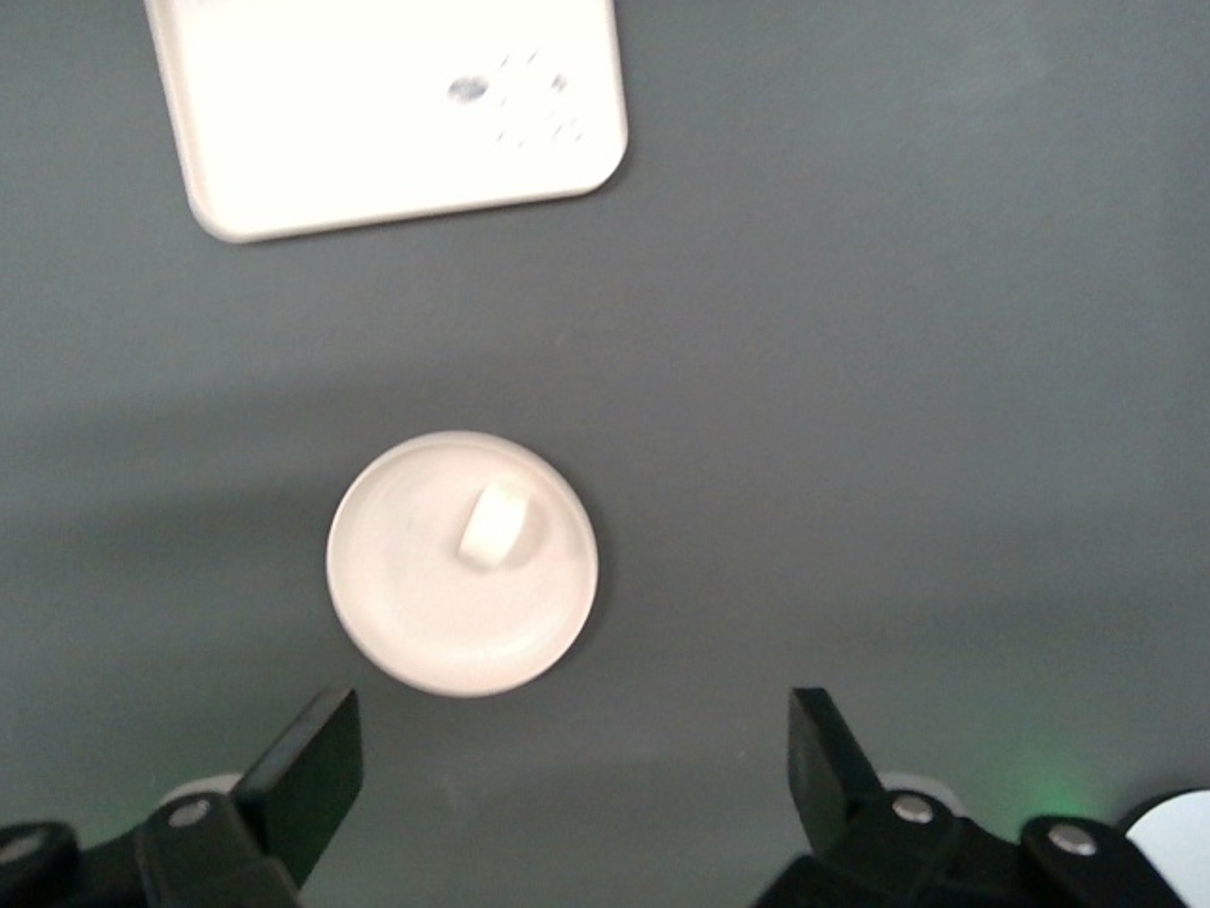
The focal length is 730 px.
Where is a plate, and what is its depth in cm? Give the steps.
Pixel: (405, 615)
Opposite edges: (366, 469), (556, 659)
Apparent size = √((556 - 366)² + (659 - 469)²) = 269 px
Actual size ≈ 19.7 cm
Depth = focal length × actual size / apparent size = 730 × 19.7 / 269 = 53.5 cm
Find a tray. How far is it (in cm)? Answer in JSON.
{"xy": [380, 114], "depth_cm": 50.4}
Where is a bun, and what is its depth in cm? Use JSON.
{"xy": [494, 523], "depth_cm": 50.6}
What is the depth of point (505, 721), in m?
0.58
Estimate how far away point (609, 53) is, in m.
0.49
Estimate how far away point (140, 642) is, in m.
0.57
